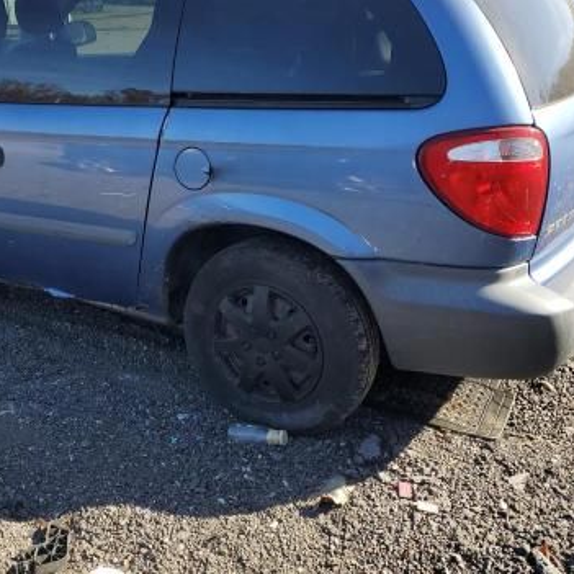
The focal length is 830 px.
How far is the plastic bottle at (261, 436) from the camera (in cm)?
310.2
